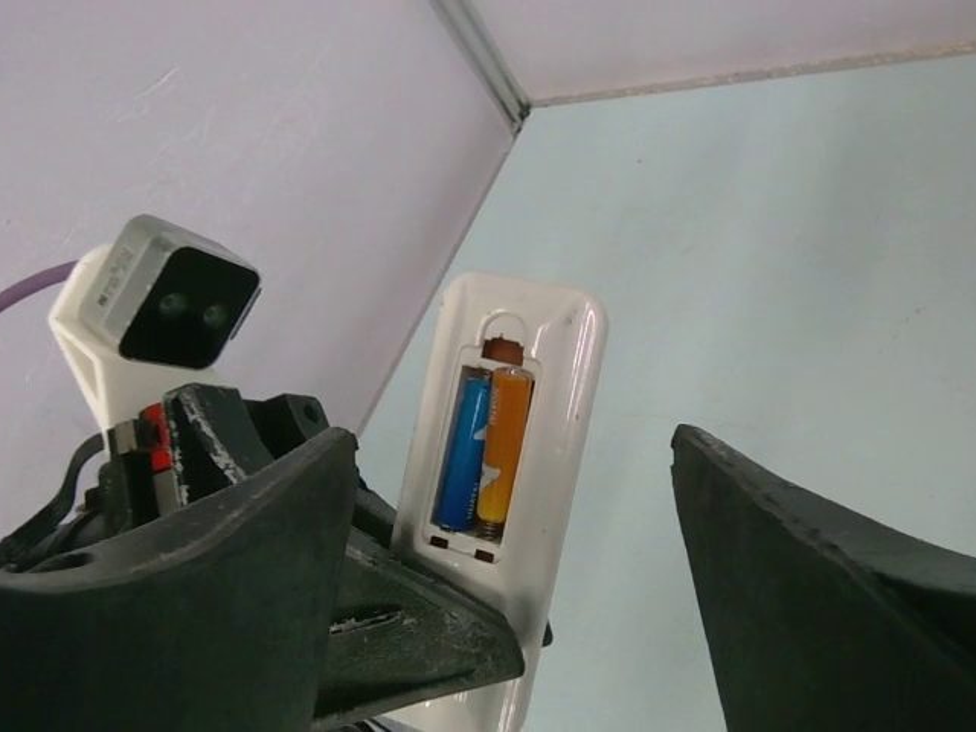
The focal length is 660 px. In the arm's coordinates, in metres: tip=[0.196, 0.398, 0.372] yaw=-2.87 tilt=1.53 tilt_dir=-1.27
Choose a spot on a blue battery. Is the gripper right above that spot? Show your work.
Blue battery: pixel (464, 465)
Spot straight below the gripper: (581, 500)
Gap right in the picture ≈ -0.026 m
Gap up in the picture ≈ 0.009 m
Picture right, in the arm's axes = (cos(yaw), sin(yaw)) = (cos(-2.87), sin(-2.87)) = (-0.963, -0.268)
Picture up, in the arm's axes = (-sin(yaw), cos(yaw)) = (0.268, -0.963)
Move = gap right × picture right + gap up × picture up = -0.026 × (-0.963, -0.268) + 0.009 × (0.268, -0.963) = (0.027, -0.002) m
New position = tip + move = (0.196, 0.398) + (0.027, -0.002) = (0.223, 0.396) m
Length of the move = √(0.027² + (-0.002)²) = 0.027 m
Lined up (within 0.02 m)? 0.027 ≥ 0.02, so no
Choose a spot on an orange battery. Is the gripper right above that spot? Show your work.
Orange battery: pixel (513, 380)
Spot straight below the gripper: (581, 500)
Gap right in the picture ≈ -0.008 m
Gap up in the picture ≈ 0.028 m
Picture right, in the arm's axes = (cos(yaw), sin(yaw)) = (cos(-2.87), sin(-2.87)) = (-0.963, -0.268)
Picture up, in the arm's axes = (-sin(yaw), cos(yaw)) = (0.268, -0.963)
Move = gap right × picture right + gap up × picture up = -0.008 × (-0.963, -0.268) + 0.028 × (0.268, -0.963) = (0.015, -0.025) m
New position = tip + move = (0.196, 0.398) + (0.015, -0.025) = (0.211, 0.373) m
Length of the move = √(0.015² + (-0.025)²) = 0.029 m
Lined up (within 0.02 m)? 0.029 ≥ 0.02, so no
